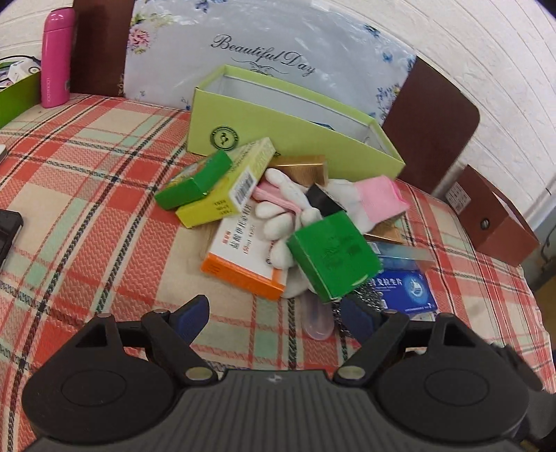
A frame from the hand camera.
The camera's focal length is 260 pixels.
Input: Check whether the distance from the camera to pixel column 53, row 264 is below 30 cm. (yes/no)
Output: yes
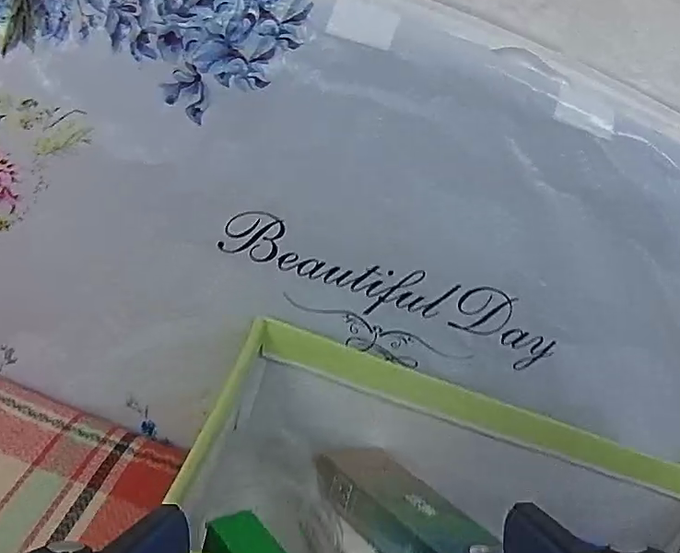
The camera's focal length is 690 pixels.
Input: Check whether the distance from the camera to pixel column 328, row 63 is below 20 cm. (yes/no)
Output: no
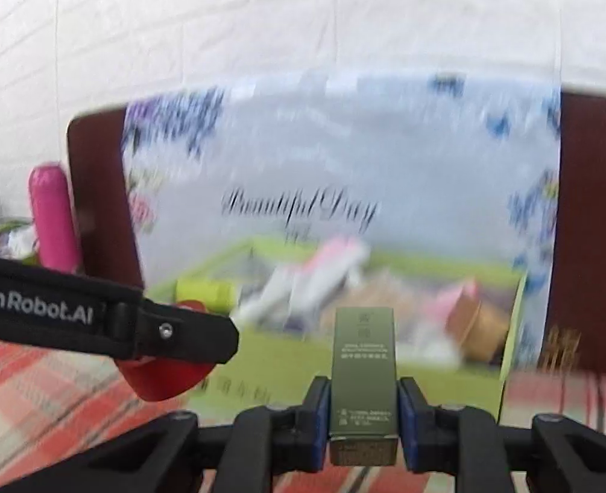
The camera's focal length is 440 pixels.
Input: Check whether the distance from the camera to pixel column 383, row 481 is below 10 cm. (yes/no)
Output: no
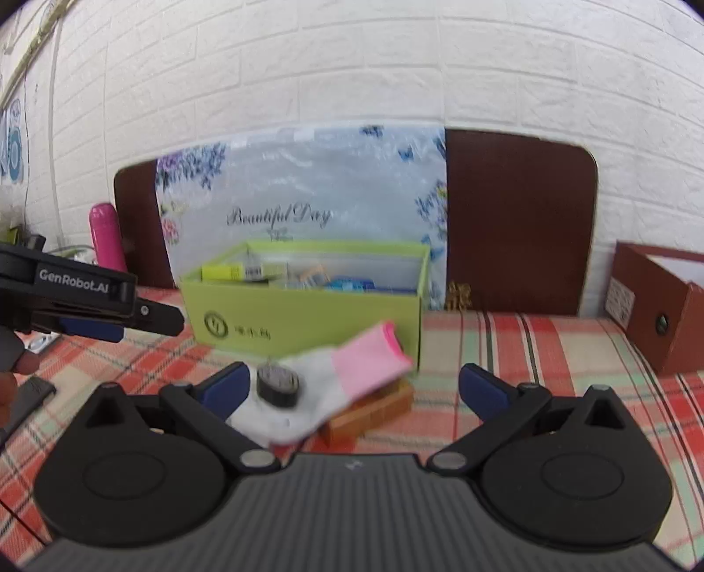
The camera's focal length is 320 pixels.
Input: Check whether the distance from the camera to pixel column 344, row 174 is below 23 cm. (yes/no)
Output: no
